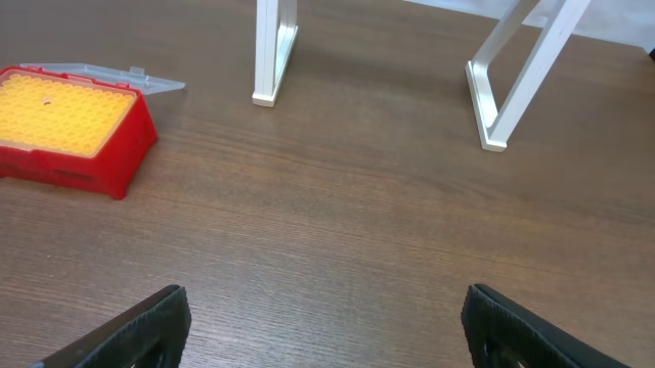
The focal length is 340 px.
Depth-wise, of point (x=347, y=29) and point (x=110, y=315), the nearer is point (x=110, y=315).
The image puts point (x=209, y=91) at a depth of 0.403 m.
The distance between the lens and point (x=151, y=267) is 0.277 m.
